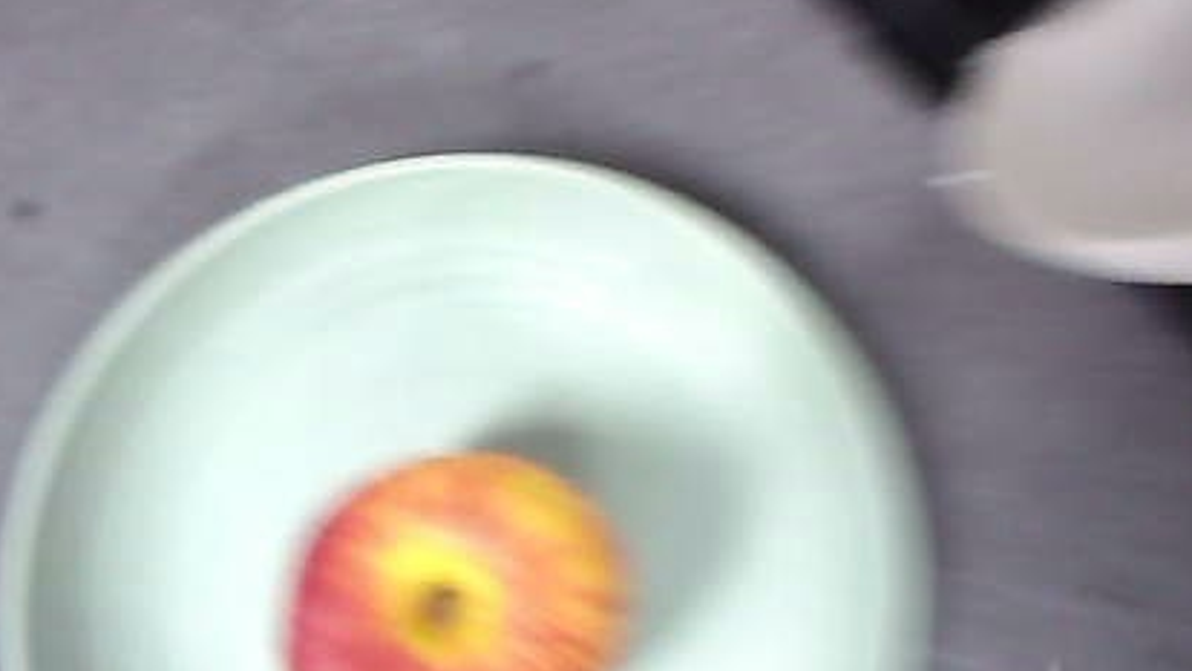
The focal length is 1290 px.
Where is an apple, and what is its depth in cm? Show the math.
Pixel: (456, 623)
Edge pixels: (292, 616), (626, 616)
Apparent size = 626 − 292 = 334 px
True size ≈ 6.5 cm
Depth = focal length × true size ÷ apparent size = 1290 × 6.5 ÷ 334 = 25.1 cm
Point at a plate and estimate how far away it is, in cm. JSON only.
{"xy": [398, 312], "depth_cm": 30.1}
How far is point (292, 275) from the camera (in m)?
0.293
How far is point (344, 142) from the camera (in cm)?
30.8
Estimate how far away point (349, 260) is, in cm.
29.5
